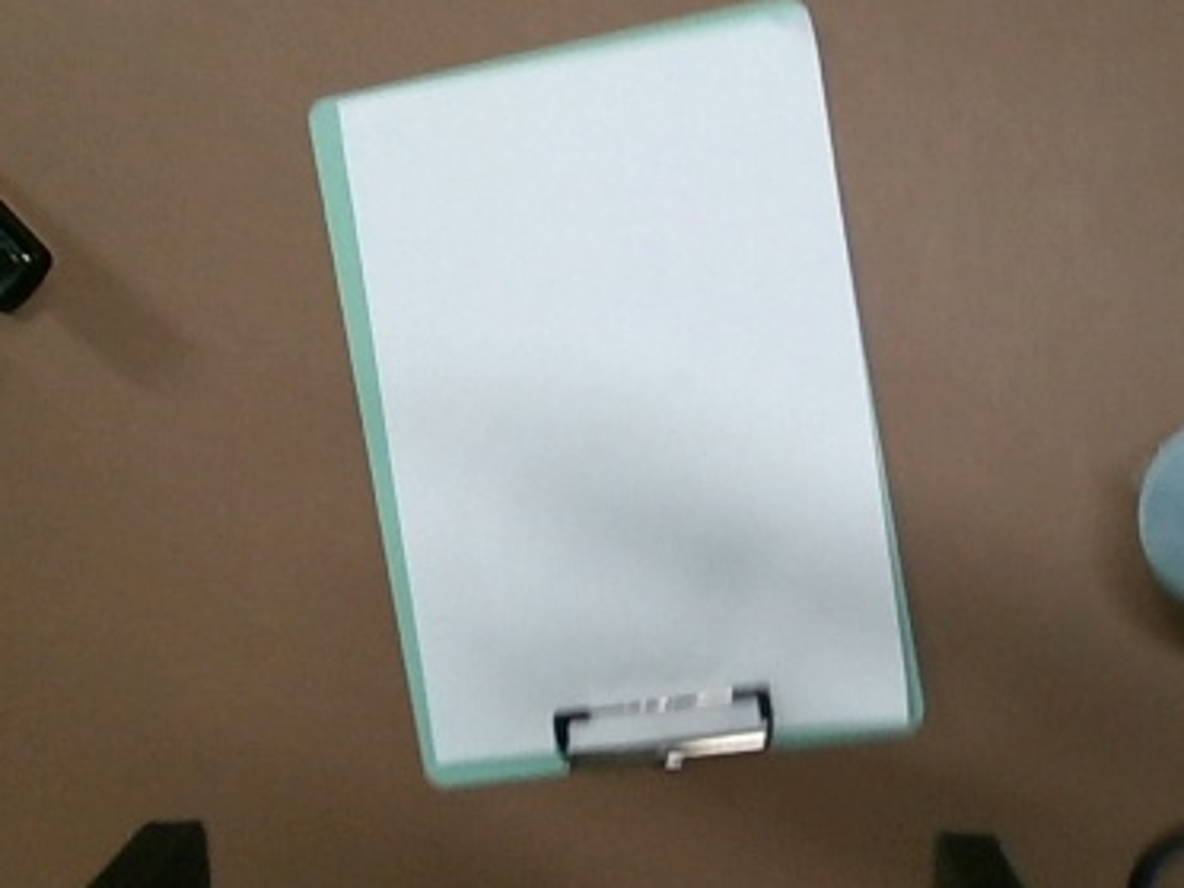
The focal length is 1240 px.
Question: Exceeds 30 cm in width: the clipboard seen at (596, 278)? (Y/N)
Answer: N.

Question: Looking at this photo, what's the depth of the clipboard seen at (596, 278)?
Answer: Roughly 53 cm.

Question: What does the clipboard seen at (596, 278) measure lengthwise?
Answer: Roughly 31 cm.

